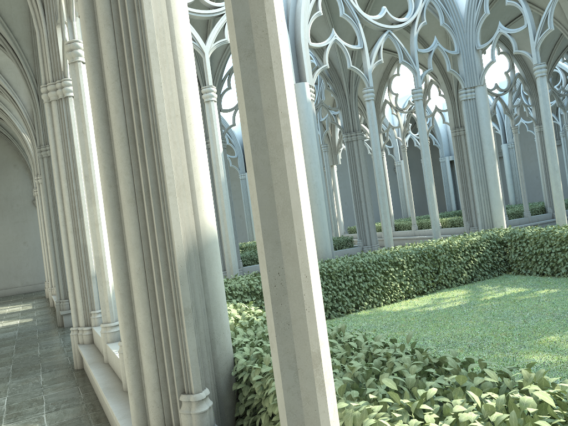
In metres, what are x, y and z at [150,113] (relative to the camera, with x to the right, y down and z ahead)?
(-0.76, -0.57, 2.81)

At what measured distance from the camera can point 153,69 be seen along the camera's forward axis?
2792mm

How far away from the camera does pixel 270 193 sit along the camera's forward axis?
1.55 metres

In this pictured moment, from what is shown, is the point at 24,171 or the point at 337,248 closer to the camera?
the point at 337,248

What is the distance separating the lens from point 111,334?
5.56 m

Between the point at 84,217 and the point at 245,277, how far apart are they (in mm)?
2514

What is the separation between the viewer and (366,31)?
14519 mm

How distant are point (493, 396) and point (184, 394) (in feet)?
5.40

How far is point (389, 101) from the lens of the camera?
67.0 ft

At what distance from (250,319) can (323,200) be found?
4827mm

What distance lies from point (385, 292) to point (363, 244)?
268 inches

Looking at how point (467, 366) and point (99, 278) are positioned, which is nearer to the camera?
point (467, 366)

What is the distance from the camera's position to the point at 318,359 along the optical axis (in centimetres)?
152

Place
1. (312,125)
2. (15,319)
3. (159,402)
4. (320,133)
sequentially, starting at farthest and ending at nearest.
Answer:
(320,133) → (15,319) → (312,125) → (159,402)

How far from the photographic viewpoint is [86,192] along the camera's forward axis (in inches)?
222

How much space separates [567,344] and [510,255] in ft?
15.4

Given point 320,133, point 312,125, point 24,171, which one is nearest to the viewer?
point 312,125

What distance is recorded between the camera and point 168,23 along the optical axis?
10.0ft

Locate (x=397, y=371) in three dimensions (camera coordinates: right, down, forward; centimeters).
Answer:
(62, 87, 269)

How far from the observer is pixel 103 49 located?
2902 mm

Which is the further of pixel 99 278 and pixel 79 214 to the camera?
pixel 79 214

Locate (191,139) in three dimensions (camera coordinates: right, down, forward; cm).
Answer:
(-58, -46, 307)

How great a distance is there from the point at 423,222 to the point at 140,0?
18280mm
